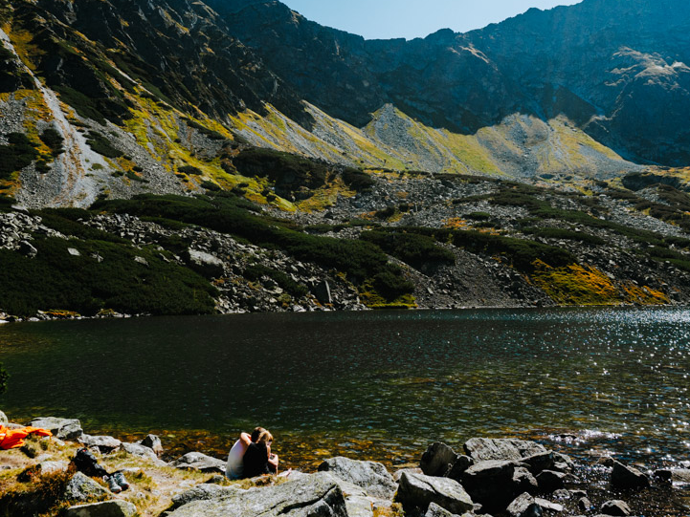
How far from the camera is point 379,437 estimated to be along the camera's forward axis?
1876 centimetres

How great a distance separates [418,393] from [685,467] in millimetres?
12718

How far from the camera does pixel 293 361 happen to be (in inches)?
1353

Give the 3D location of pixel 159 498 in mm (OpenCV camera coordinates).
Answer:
(-4141, 5415, 10706)

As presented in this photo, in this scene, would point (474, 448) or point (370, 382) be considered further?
point (370, 382)

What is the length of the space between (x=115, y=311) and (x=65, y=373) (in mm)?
33454

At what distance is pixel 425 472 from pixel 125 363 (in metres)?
25.5

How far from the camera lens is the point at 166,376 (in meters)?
29.7

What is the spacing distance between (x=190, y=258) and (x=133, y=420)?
5946cm

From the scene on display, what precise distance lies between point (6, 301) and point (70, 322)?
708cm

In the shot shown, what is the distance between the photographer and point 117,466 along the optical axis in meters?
12.8

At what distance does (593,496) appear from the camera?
13323 millimetres

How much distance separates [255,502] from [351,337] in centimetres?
3746

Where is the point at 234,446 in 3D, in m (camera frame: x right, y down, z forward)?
(-3.01, 5.25, 12.99)

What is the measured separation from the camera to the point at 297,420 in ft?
68.9

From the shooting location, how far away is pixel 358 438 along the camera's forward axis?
18.8 meters

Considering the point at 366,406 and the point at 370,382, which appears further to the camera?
the point at 370,382

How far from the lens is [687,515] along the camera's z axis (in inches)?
468

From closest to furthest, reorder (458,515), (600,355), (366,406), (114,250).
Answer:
(458,515)
(366,406)
(600,355)
(114,250)

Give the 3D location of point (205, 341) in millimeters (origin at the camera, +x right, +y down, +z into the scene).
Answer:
(-12808, 7698, 42958)

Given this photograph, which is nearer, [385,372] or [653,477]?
[653,477]

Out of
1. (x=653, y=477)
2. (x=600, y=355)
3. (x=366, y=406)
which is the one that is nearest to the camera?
(x=653, y=477)

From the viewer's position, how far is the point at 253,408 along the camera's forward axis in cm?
2302
